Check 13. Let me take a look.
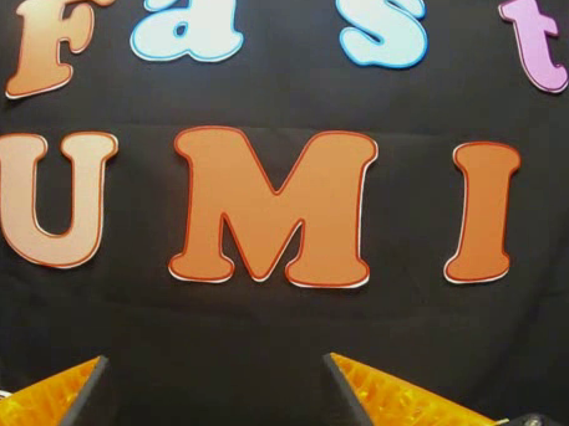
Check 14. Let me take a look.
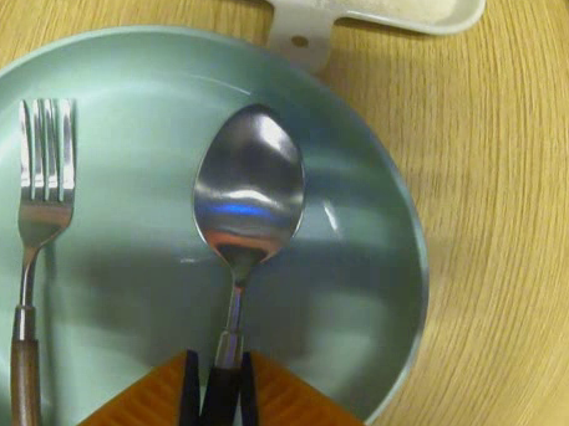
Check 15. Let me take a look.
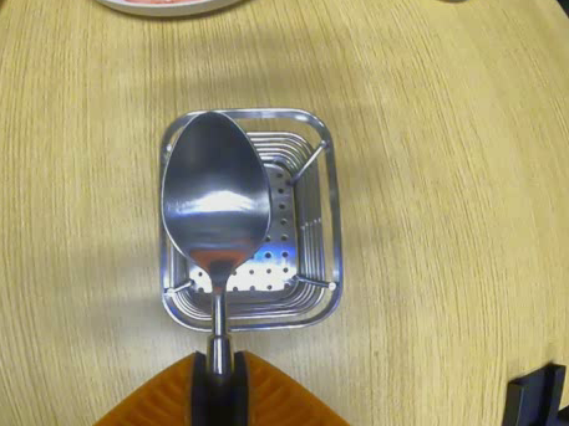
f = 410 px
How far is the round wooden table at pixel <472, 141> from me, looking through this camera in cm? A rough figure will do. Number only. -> 31
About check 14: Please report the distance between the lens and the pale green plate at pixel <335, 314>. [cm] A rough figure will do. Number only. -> 16
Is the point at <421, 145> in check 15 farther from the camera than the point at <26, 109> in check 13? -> No
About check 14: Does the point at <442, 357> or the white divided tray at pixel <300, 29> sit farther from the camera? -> point at <442, 357>
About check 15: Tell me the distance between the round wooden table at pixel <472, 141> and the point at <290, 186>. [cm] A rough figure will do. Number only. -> 16
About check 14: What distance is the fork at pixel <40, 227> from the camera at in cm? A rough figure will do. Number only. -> 15
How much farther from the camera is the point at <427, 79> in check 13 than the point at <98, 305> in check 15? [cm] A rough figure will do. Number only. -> 44
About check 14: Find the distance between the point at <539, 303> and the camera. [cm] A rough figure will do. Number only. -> 18
